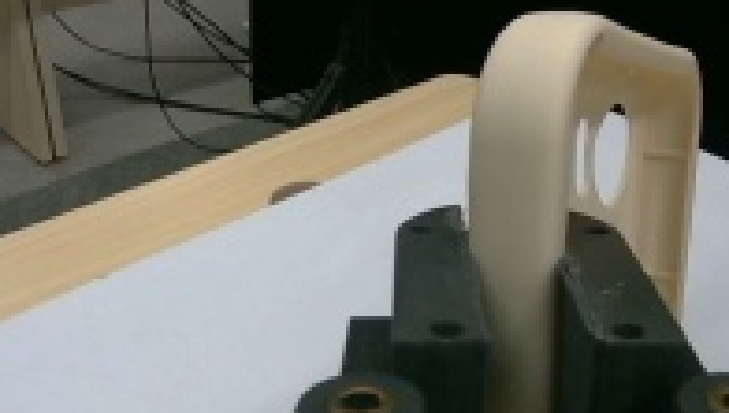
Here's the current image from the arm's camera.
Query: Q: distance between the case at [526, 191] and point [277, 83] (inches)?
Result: 64.0 inches.
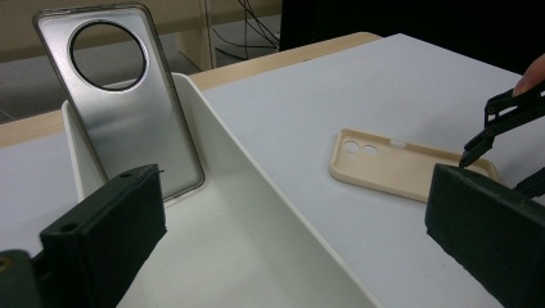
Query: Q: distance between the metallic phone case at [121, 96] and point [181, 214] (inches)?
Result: 4.3 inches.
